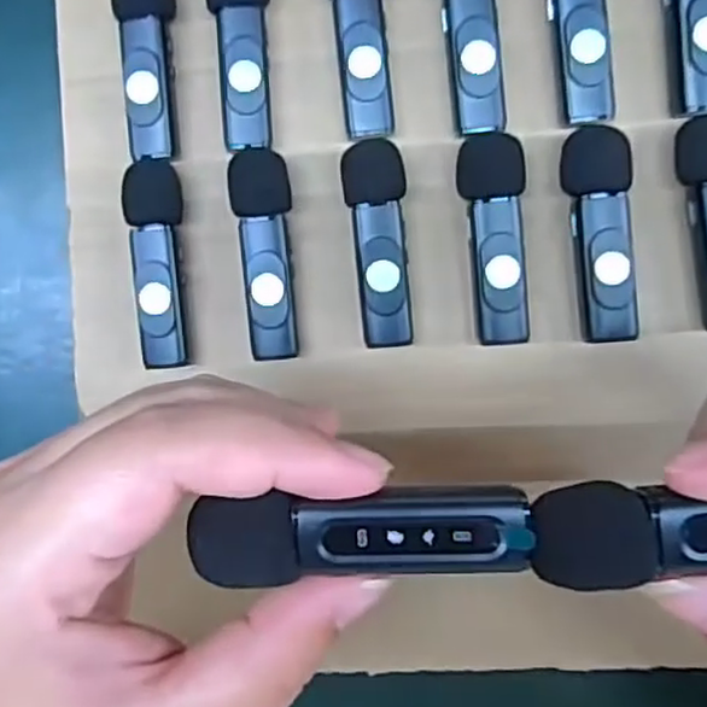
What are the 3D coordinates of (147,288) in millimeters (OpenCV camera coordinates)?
(-64, -20, 248)

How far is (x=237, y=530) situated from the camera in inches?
6.16

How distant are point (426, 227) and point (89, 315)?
113 mm

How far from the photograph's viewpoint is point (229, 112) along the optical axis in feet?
0.818

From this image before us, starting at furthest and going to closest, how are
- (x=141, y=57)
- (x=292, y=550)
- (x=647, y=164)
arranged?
(x=647, y=164)
(x=141, y=57)
(x=292, y=550)

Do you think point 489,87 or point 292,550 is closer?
point 292,550

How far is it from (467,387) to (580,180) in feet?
0.235

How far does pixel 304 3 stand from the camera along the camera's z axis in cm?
26.2

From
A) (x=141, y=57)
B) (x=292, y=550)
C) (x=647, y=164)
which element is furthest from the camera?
(x=647, y=164)

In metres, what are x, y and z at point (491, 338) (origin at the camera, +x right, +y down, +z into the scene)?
(0.042, -0.005, 0.262)

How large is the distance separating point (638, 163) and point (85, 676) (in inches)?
8.54

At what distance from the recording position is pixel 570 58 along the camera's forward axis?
250mm

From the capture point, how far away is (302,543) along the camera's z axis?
0.522 ft

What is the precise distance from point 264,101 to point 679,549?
0.550 feet

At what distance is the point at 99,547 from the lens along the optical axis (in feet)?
0.463

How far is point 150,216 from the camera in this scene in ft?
0.824

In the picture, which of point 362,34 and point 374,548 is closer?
point 374,548

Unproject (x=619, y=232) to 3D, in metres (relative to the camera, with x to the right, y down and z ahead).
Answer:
(0.079, -0.037, 0.257)

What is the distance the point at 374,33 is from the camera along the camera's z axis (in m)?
0.247

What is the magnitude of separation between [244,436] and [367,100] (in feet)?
0.459

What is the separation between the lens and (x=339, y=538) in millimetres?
160

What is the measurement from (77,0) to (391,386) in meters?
0.165

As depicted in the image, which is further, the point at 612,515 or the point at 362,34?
the point at 362,34
